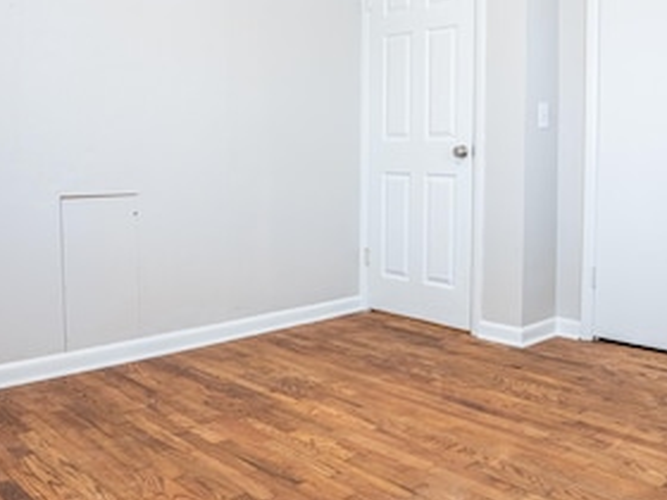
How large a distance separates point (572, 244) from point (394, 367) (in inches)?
46.1

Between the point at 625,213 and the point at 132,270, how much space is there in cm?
235

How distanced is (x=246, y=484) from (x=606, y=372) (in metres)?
1.72

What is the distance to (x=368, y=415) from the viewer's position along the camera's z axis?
2.64 m

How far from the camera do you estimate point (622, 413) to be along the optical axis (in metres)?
2.61

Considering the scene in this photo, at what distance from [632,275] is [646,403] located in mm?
880

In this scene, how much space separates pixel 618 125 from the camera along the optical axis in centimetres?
336

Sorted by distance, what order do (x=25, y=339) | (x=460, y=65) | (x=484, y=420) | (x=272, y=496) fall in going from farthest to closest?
(x=460, y=65) > (x=25, y=339) > (x=484, y=420) > (x=272, y=496)

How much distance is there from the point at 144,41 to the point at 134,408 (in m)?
1.62

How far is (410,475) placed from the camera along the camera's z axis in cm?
216

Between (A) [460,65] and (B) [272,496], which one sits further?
(A) [460,65]

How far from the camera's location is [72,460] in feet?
7.60

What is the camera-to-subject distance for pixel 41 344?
3.11 meters

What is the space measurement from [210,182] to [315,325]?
100 cm

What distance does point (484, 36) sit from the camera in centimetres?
351

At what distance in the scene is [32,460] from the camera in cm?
232

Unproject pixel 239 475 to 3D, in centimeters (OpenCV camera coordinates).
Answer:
(-27, 65, 219)

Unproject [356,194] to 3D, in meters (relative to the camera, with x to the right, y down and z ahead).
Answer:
(0.14, -0.34, 4.24)

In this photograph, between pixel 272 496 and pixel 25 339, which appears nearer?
pixel 272 496

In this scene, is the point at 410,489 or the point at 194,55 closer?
the point at 410,489

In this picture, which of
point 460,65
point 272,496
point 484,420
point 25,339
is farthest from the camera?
point 460,65

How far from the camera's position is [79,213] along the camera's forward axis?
3145 millimetres

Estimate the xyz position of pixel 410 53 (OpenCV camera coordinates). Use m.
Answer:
(0.44, -1.11, 3.89)
